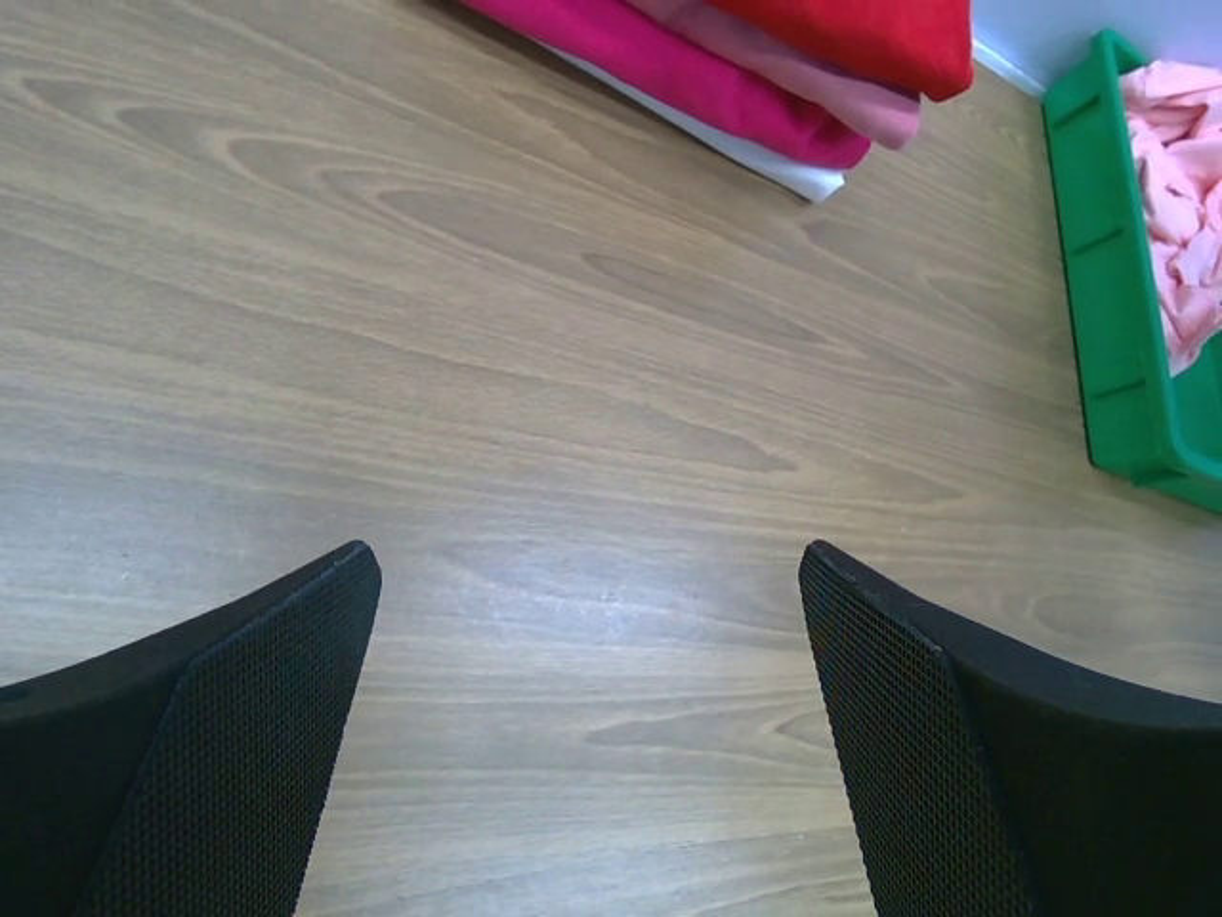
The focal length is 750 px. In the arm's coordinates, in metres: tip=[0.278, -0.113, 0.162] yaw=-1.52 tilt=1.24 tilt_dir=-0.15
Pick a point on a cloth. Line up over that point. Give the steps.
Cloth: at (608, 33)
Spot straight below the gripper: (398, 629)
Gap right in the picture ~ 0.062 m
Gap up in the picture ~ 0.270 m
Picture right, in the arm's axes = (cos(yaw), sin(yaw)) = (cos(-1.52), sin(-1.52)) = (0.051, -0.999)
Picture up, in the arm's axes = (-sin(yaw), cos(yaw)) = (0.999, 0.051)
Move = gap right * picture right + gap up * picture up = 0.062 * (0.051, -0.999) + 0.270 * (0.999, 0.051) = (0.273, -0.048) m
Target = tip + move = (0.278, -0.113) + (0.273, -0.048) = (0.551, -0.161) m
Distance to move = sqrt(0.273**2 + (-0.048)**2) = 0.277 m
Lined up before the move (within 0.02 m)? 0.277 >= 0.02, so no
